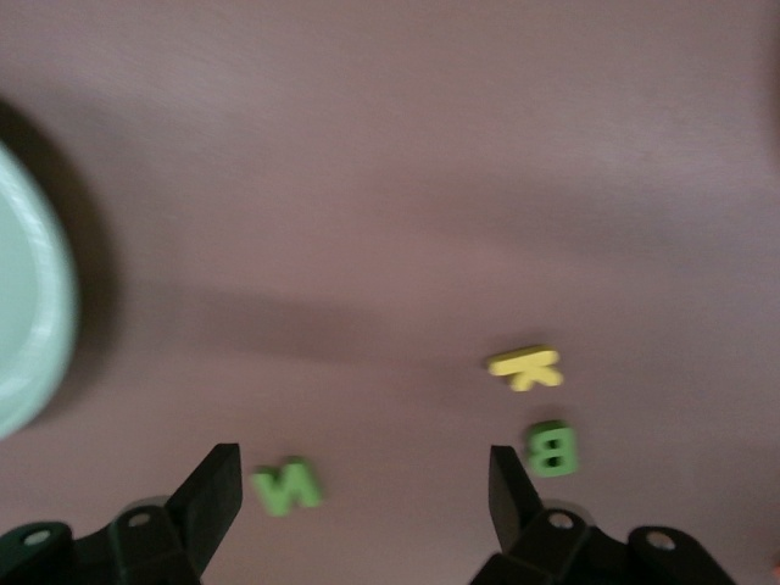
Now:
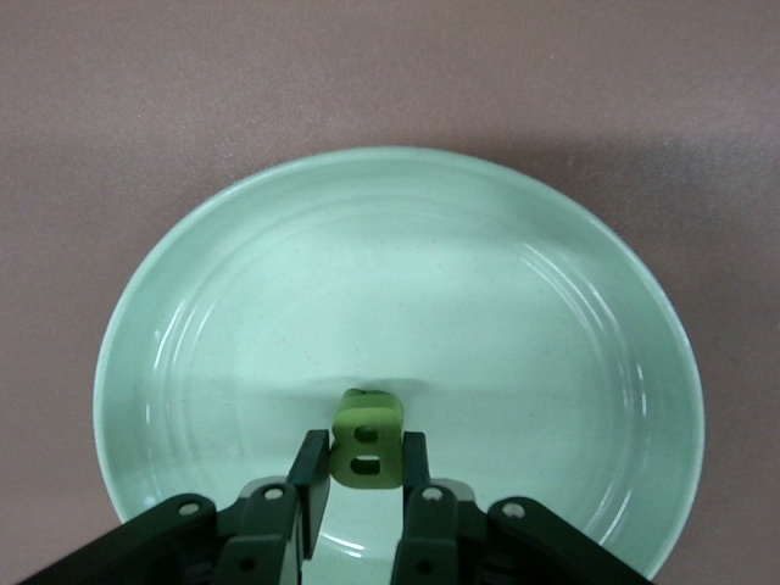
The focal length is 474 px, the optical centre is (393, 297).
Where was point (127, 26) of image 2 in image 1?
out of view
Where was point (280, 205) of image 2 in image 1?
out of view
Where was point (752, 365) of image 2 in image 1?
[157, 245]
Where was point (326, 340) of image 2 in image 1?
out of view
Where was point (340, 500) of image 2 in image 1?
out of view
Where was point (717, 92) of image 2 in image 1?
[95, 42]
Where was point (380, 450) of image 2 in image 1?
out of view
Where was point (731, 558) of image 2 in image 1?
[172, 393]
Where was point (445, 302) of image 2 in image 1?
out of view
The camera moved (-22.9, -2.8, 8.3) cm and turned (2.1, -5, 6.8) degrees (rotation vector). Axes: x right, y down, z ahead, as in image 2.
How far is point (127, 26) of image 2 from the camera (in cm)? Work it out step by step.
Match in image 1: out of view, so can't triangulate
Estimated depth: about 15.0 cm
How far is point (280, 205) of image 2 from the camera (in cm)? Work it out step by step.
Match in image 1: out of view, so can't triangulate
Estimated depth: about 14.8 cm
